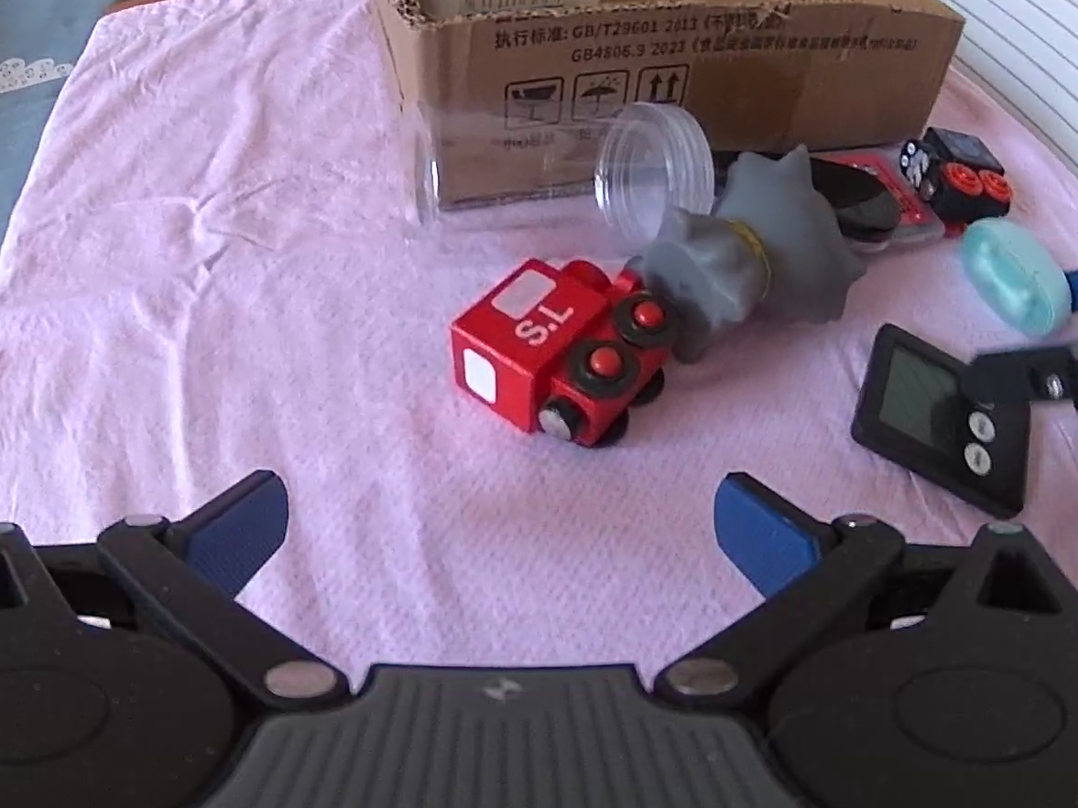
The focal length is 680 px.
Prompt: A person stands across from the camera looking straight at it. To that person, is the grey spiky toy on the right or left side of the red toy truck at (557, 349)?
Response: Left.

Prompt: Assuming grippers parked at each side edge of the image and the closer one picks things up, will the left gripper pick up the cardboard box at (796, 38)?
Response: No.

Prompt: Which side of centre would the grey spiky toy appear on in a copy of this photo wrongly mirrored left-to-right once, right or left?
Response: Left.

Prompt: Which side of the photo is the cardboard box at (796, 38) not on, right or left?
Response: Left.

